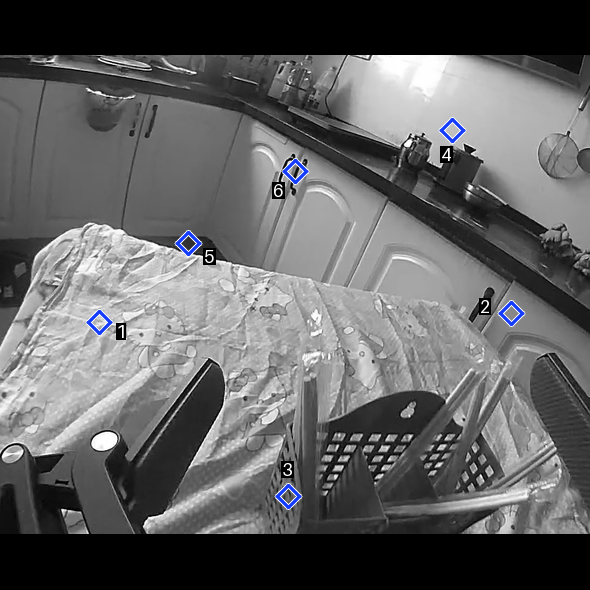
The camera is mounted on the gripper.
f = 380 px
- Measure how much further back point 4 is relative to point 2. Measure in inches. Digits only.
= 23.0
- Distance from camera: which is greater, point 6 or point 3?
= point 6
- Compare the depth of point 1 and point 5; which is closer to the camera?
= point 1
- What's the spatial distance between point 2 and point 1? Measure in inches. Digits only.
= 29.8
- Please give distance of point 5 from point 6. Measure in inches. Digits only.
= 26.2
